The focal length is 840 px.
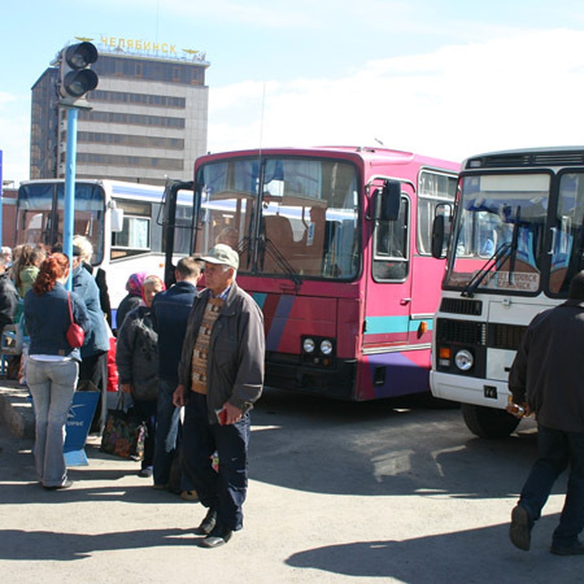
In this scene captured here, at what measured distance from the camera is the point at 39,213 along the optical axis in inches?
629

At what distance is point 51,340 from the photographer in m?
6.20

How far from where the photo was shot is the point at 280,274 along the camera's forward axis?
9.33m

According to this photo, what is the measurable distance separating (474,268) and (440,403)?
123 inches

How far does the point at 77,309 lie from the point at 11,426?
8.34 ft

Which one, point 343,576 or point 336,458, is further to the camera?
point 336,458

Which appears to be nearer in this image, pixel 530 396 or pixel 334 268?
pixel 530 396

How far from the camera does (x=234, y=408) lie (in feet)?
16.7

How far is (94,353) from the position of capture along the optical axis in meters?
7.38

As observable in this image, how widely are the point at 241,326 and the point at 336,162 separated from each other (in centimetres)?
438

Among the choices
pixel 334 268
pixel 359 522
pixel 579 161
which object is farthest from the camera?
pixel 334 268

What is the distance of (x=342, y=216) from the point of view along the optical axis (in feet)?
29.8

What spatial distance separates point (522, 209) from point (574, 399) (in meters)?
2.76

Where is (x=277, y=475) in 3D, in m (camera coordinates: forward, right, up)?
(6.98, -0.12, -1.53)

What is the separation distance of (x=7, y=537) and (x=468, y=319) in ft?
14.5

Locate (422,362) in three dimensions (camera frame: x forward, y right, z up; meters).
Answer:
(10.02, 1.56, -0.84)

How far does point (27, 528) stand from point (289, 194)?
16.6 feet

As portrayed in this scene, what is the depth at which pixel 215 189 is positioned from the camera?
10.2 metres

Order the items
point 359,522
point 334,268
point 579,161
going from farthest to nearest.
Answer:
1. point 334,268
2. point 579,161
3. point 359,522

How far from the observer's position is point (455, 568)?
5004mm

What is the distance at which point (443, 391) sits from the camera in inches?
311

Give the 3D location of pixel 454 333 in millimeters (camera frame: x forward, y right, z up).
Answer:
(7879, 1530, -388)

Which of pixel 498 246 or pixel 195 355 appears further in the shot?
pixel 498 246
